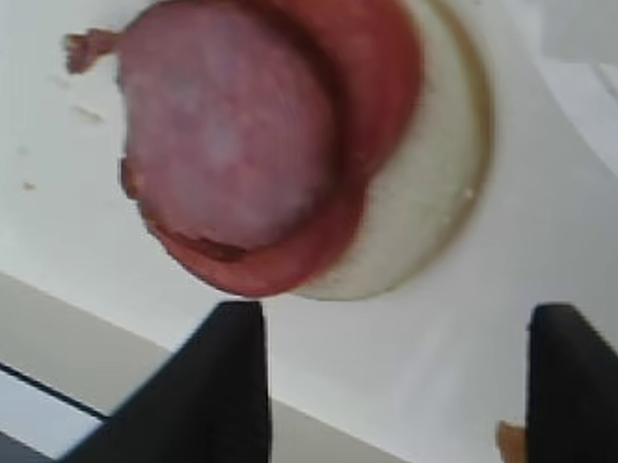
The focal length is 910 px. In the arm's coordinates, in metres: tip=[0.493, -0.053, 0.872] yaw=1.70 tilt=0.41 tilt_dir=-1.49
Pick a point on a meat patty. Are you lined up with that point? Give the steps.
Meat patty: pixel (231, 121)
Spot straight below the gripper: (570, 133)
Error right in the image ≈ -0.062 m
Error up in the image ≈ 0.007 m
Image right, in the arm's axes = (cos(yaw), sin(yaw)) = (cos(1.70), sin(1.70)) = (-0.129, 0.992)
Image up, in the arm's axes = (-sin(yaw), cos(yaw)) = (-0.992, -0.129)
Move = error right × image right + error up × image up = -0.062 × (-0.129, 0.992) + 0.007 × (-0.992, -0.129) = (0.001, -0.062) m
Goal = tip + move = (0.493, -0.053) + (0.001, -0.062) = (0.494, -0.115) m
Distance to move = √(0.001² + (-0.062)²) = 0.062 m
Lined up (within 0.02 m)? 0.062 ≥ 0.02, so no
